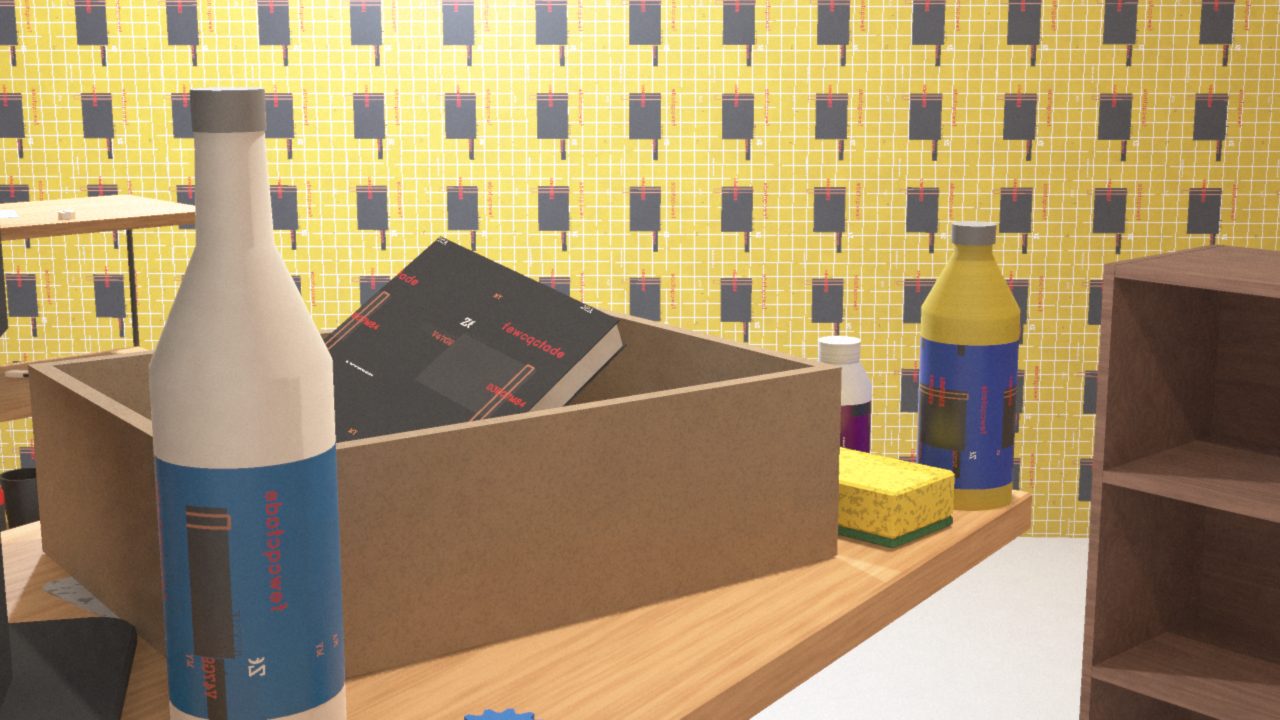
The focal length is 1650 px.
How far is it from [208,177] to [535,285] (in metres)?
0.391

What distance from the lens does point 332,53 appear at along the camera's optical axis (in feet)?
12.437

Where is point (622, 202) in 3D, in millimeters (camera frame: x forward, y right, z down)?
(3827, -41, -366)

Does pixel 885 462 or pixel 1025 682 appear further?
pixel 1025 682

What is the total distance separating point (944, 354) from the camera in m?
1.112

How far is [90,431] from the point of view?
0.925m

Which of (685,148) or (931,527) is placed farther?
(685,148)

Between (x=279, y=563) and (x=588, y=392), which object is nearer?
(x=279, y=563)

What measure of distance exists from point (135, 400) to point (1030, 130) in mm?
3009

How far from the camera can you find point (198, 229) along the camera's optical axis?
67.9 cm

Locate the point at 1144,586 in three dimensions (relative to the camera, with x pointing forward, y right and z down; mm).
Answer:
(2424, 741, 333)

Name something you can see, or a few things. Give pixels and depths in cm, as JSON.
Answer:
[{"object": "bottle", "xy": [245, 453], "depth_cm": 67.0}]

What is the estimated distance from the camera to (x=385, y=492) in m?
0.834

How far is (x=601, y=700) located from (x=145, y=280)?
333.5 centimetres

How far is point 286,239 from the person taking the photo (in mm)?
3884

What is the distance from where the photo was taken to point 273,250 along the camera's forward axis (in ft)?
2.255

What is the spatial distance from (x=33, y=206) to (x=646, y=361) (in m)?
1.484

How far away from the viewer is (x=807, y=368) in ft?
3.284
